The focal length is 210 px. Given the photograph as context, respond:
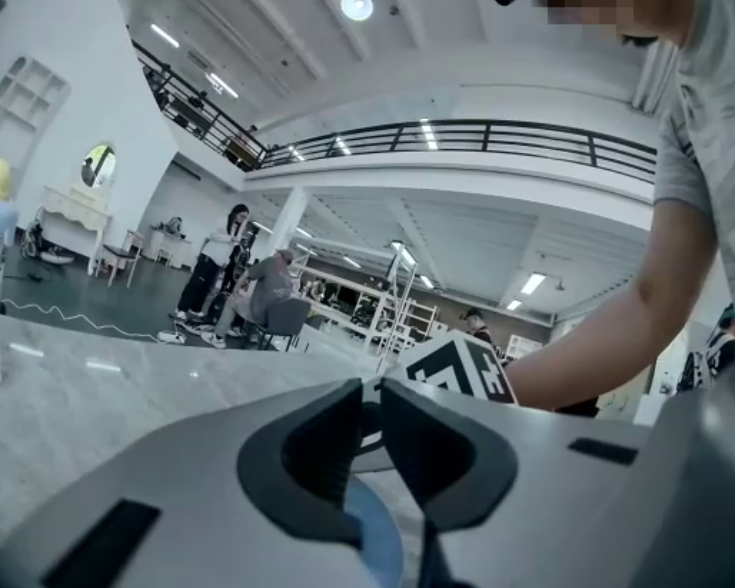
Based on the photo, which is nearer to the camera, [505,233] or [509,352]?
[505,233]

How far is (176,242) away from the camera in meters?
4.256

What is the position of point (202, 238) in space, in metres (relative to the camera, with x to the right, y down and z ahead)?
(-4.351, -1.375, 4.772)

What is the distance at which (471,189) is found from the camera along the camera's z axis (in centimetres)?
182.9

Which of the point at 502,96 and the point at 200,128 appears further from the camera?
the point at 200,128

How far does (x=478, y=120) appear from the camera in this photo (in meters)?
2.053

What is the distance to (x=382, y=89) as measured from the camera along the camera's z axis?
317.2cm

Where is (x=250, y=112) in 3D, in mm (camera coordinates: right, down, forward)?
(-4233, -6335, 5589)

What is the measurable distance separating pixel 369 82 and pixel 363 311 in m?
4.774

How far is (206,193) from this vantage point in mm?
4426

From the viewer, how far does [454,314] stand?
579.4 centimetres

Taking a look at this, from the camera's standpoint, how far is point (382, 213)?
150.44 inches

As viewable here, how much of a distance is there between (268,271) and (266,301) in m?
0.306

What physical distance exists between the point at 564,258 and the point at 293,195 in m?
4.335

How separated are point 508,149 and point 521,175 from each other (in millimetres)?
673

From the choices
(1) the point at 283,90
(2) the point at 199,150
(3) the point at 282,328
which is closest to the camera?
(3) the point at 282,328

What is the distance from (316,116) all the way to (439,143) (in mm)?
5568

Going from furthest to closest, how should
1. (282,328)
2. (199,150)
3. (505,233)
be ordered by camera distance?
(199,150) > (505,233) > (282,328)

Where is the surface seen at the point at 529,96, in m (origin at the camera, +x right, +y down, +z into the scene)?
(2.350, -2.796, 1.884)

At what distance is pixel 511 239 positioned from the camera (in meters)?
2.797

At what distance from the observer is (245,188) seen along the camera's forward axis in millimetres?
4234

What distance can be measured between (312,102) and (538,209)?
5.667m

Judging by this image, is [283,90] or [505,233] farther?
[283,90]
